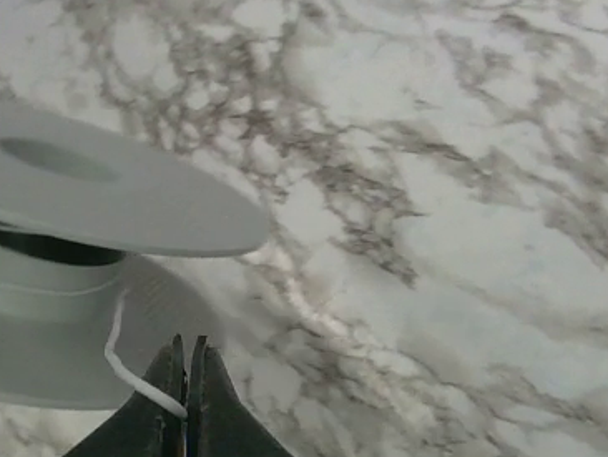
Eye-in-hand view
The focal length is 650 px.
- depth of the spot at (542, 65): 53 centimetres
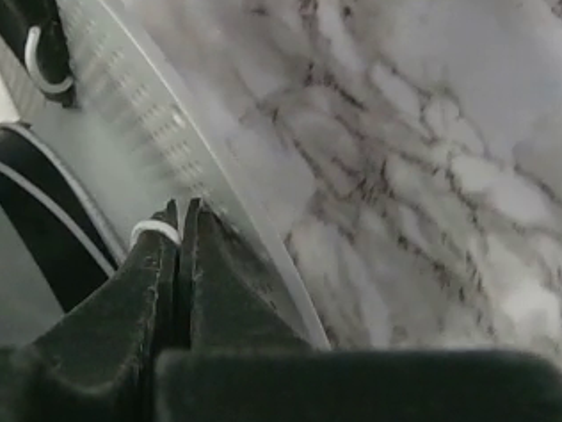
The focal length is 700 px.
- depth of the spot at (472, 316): 25 centimetres
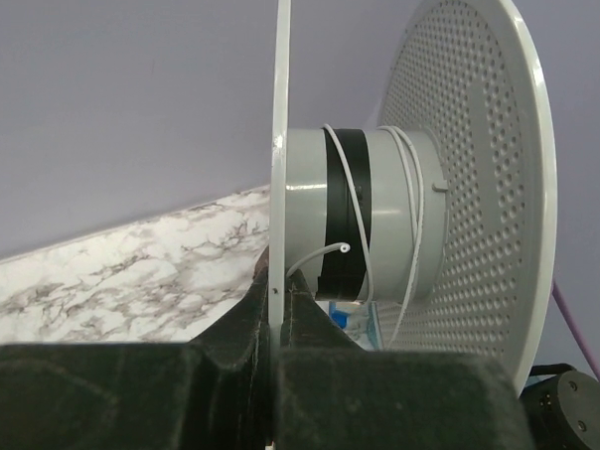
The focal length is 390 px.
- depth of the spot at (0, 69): 42 centimetres
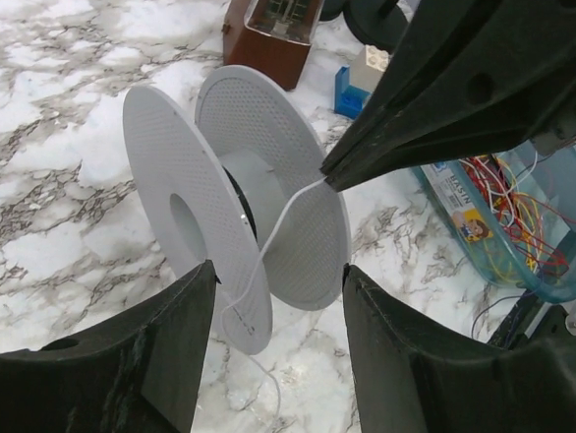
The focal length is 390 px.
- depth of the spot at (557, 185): 60 centimetres
